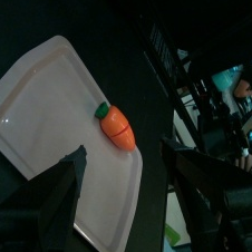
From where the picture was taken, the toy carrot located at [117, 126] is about 0.313 m away.
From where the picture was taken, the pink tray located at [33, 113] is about 0.239 m away.
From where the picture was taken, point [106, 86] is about 0.370 m away.
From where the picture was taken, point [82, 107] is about 0.302 m away.
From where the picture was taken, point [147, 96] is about 0.483 m away.
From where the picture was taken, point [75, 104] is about 0.294 m away.
